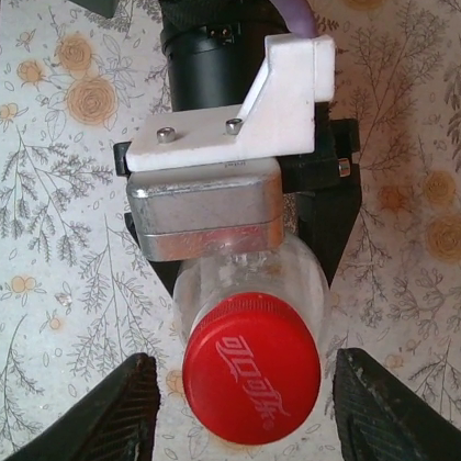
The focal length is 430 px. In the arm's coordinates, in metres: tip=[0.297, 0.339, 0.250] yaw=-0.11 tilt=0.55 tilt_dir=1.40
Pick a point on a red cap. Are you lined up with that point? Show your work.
Red cap: pixel (251, 370)
Where the gripper would land: (246, 369)
Offset right in the image ~ 0.001 m
Offset up in the image ~ 0.001 m
Image right, in the arm's axes = (cos(yaw), sin(yaw)) = (cos(-0.11), sin(-0.11)) = (0.994, -0.110)
Image up, in the arm's axes = (-sin(yaw), cos(yaw)) = (0.110, 0.994)
Move = offset right * image right + offset up * image up = 0.001 * (0.994, -0.110) + 0.001 * (0.110, 0.994) = (0.001, 0.001) m
Target = tip + move = (0.297, 0.339) + (0.001, 0.001) = (0.298, 0.340) m
Length of the move = sqrt(0.001**2 + 0.001**2) = 0.001 m
Lined up (within 0.02 m)? 0.001 < 0.02, so yes
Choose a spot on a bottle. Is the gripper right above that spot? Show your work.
Bottle: pixel (251, 311)
Where the gripper would land: (246, 369)
Offset right in the image ~ 0.001 m
Offset up in the image ~ 0.013 m
Image right, in the arm's axes = (cos(yaw), sin(yaw)) = (cos(-0.11), sin(-0.11)) = (0.994, -0.110)
Image up, in the arm's axes = (-sin(yaw), cos(yaw)) = (0.110, 0.994)
Move = offset right * image right + offset up * image up = 0.001 * (0.994, -0.110) + 0.013 * (0.110, 0.994) = (0.002, 0.013) m
Target = tip + move = (0.297, 0.339) + (0.002, 0.013) = (0.299, 0.352) m
Length of the move = sqrt(0.002**2 + 0.013**2) = 0.013 m
Lined up (within 0.02 m)? 0.013 < 0.02, so yes
